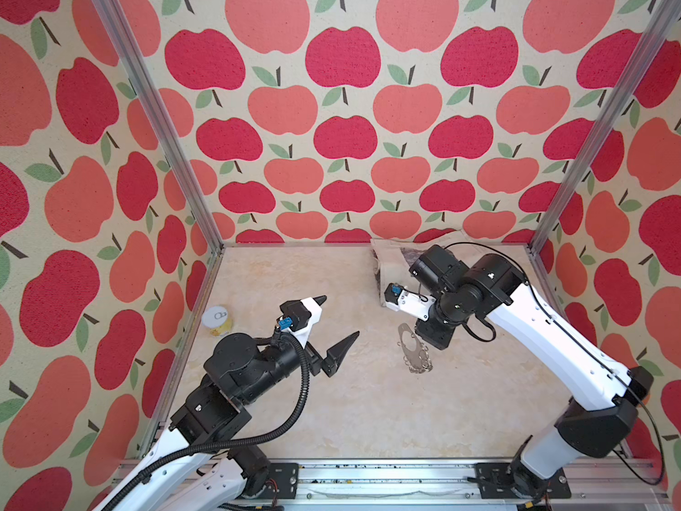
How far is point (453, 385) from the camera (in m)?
0.91
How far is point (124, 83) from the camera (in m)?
0.81
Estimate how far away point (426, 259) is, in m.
0.54
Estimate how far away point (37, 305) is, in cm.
57.1
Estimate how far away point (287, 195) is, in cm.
112.8
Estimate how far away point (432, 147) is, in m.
1.01
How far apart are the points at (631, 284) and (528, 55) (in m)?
0.62
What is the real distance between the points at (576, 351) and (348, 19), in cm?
83.2
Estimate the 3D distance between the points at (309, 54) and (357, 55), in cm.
11.9
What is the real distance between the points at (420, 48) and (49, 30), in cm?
75.2
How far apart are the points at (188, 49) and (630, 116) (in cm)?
111.7
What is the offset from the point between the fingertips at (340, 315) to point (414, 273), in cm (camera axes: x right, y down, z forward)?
12.8, -7.5, -3.4
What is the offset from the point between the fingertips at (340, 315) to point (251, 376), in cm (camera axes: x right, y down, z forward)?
-11.8, 7.0, -13.6
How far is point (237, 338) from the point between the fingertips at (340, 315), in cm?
19.5
